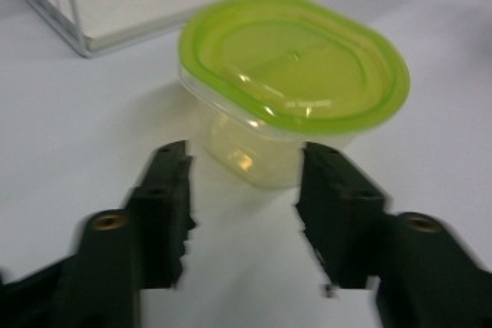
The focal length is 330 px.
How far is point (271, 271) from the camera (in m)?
0.14
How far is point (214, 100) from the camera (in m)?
0.13
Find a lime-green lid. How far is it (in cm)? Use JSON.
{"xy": [286, 57], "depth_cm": 15.0}
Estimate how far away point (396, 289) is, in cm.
6.1
